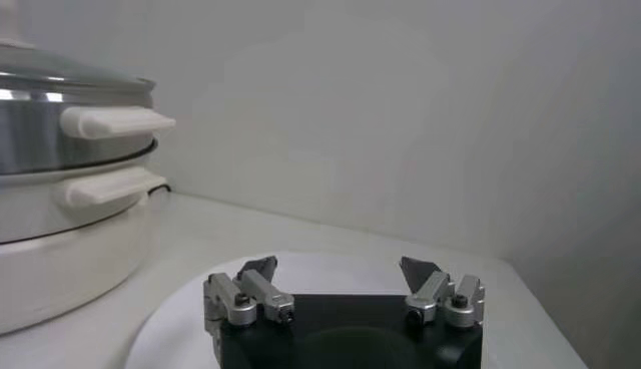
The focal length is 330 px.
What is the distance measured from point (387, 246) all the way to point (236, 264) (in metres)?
0.269

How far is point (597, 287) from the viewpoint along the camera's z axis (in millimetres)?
565

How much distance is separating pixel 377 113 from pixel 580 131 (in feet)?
1.031

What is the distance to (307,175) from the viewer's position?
601mm

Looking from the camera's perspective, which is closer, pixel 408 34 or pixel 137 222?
pixel 137 222

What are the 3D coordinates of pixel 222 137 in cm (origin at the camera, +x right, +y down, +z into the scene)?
(-19.0, -9.0, 61.3)

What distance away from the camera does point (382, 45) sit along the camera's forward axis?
1.712 ft

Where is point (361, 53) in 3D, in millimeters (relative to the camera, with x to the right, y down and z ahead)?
(60, -214, 531)

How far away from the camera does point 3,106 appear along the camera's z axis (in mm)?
231

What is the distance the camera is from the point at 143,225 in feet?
1.255

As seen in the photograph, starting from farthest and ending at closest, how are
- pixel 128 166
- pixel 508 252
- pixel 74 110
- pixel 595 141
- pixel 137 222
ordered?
pixel 508 252 → pixel 595 141 → pixel 137 222 → pixel 128 166 → pixel 74 110

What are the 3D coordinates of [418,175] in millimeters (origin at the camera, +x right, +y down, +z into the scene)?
(162, -17, 566)

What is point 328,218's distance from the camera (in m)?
0.613

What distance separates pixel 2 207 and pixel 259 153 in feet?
1.271

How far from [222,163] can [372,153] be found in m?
0.283

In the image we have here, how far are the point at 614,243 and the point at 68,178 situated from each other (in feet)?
2.469

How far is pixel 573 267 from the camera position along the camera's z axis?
0.561 m

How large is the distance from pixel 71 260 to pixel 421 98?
0.499 meters

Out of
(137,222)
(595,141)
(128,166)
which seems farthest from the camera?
(595,141)

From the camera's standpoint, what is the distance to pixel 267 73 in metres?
0.569

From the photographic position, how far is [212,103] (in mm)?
601

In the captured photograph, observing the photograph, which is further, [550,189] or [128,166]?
[550,189]

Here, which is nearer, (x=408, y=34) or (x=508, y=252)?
(x=408, y=34)
